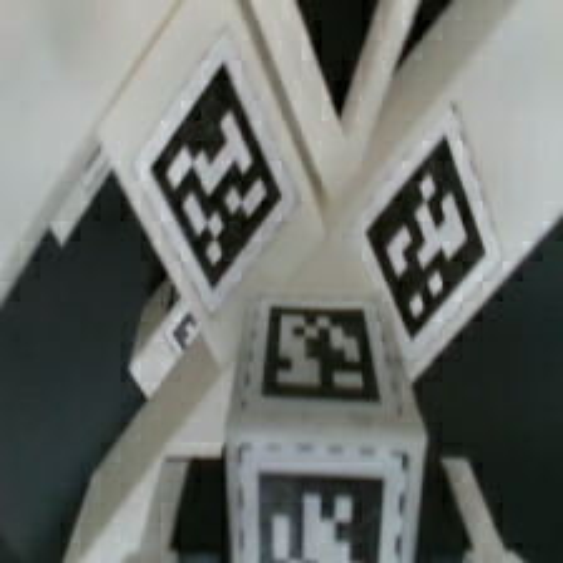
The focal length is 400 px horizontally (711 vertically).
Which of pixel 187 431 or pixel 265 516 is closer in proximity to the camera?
pixel 265 516

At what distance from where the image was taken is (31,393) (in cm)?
20.0

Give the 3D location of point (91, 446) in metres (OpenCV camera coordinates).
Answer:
(-0.101, 0.050, 0.208)

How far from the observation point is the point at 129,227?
18.7 cm

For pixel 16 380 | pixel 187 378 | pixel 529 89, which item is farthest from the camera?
pixel 16 380

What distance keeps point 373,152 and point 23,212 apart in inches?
2.97

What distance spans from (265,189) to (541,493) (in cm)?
21.8

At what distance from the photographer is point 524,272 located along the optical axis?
194 millimetres

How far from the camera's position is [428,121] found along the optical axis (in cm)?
8.4

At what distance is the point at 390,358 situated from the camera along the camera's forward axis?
0.070 m

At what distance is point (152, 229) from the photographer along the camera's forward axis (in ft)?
0.275

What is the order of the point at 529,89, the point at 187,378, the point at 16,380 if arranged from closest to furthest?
the point at 529,89 → the point at 187,378 → the point at 16,380

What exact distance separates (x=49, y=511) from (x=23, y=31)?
0.186m

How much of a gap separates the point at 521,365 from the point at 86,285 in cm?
21.8

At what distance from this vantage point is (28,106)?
0.079 metres

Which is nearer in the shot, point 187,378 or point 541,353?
point 187,378

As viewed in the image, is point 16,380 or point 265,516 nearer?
point 265,516

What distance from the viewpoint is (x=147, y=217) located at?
0.083 metres

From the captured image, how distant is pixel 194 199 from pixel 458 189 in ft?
0.186

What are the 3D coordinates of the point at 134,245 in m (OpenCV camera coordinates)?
(-0.072, -0.009, 0.188)

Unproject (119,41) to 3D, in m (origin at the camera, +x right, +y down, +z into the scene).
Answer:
(-0.032, -0.026, 0.077)

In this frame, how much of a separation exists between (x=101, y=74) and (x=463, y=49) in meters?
0.075

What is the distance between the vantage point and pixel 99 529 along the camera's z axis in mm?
104
